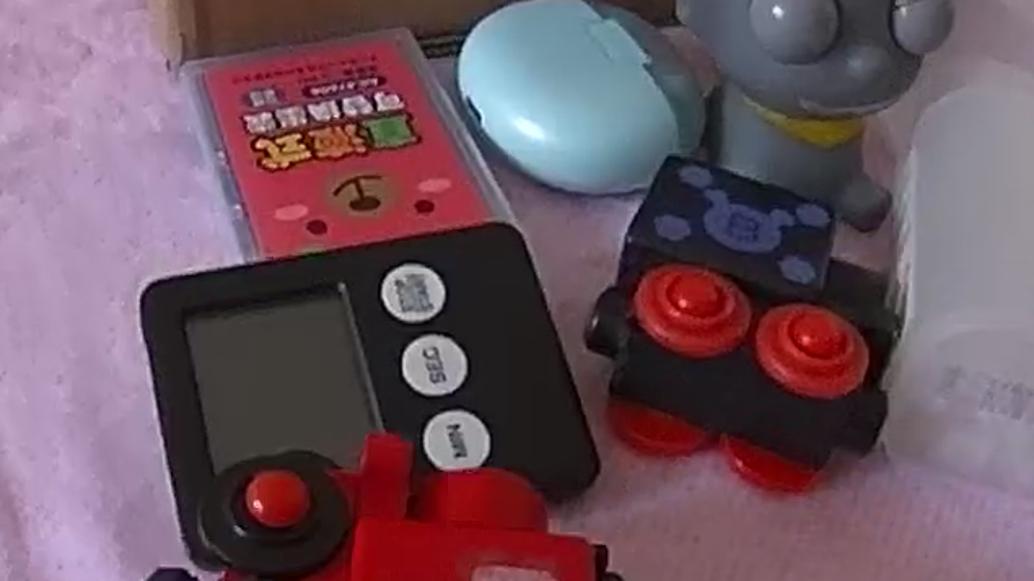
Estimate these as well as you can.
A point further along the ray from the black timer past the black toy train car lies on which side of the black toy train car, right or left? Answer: right
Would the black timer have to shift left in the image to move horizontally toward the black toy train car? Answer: no
